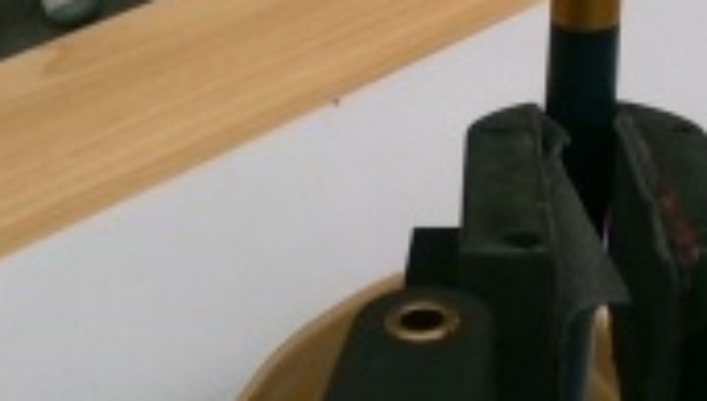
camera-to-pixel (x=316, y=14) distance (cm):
34
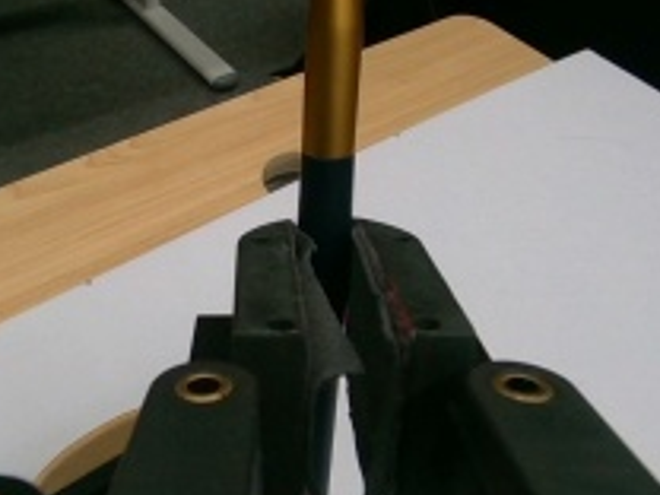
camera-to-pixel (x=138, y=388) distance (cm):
27
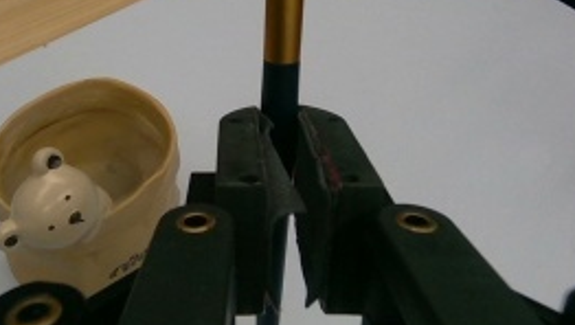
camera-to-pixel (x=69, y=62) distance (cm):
30
